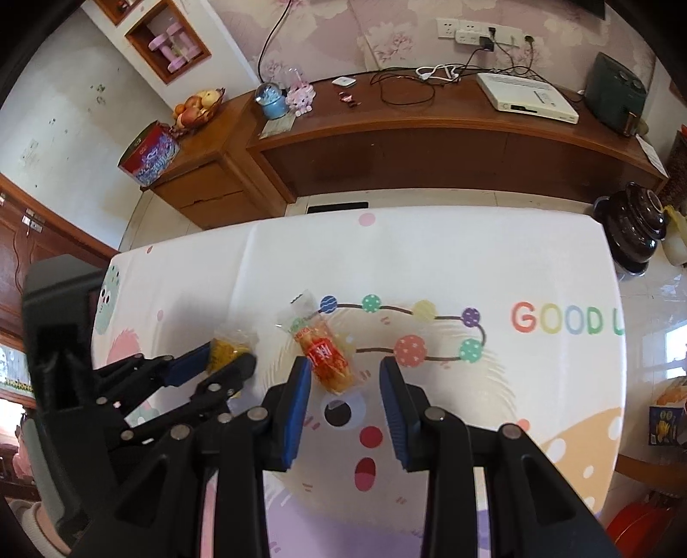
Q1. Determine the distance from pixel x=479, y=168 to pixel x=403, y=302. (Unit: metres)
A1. 0.879

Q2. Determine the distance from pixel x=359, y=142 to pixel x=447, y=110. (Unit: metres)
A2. 0.306

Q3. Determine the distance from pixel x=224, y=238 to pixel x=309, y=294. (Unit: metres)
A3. 0.117

